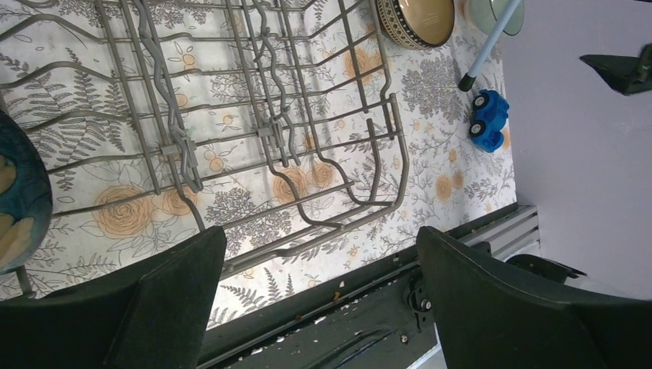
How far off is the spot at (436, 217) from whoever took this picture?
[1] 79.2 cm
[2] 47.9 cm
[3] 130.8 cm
2
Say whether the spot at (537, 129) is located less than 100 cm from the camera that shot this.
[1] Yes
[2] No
1
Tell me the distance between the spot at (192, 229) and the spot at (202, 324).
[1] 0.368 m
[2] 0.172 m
2
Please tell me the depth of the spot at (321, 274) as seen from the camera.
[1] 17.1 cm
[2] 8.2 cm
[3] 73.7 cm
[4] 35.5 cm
4
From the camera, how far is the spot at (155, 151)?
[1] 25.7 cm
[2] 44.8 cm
1
